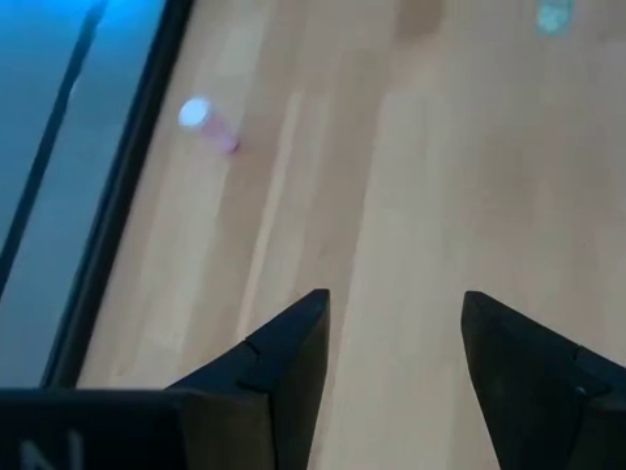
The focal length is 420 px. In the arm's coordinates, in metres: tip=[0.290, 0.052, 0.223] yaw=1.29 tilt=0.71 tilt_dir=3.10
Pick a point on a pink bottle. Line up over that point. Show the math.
Pink bottle: at (206, 120)
Where the gripper would land: (435, 363)
Error right in the image ≈ -0.182 m
Error up in the image ≈ 0.201 m
Image right, in the arm's axes = (cos(yaw), sin(yaw)) = (cos(1.29), sin(1.29)) = (0.277, 0.961)
Image up, in the arm's axes = (-sin(yaw), cos(yaw)) = (-0.961, 0.277)
Move = error right * image right + error up * image up = -0.182 * (0.277, 0.961) + 0.201 * (-0.961, 0.277) = (-0.244, -0.119) m
Target = tip + move = (0.290, 0.052) + (-0.244, -0.119) = (0.046, -0.067) m
Distance to move = sqrt((-0.244)^2 + (-0.119)^2) = 0.271 m
Lined up before moving (within 0.02 m)? 0.271 >= 0.02, so no
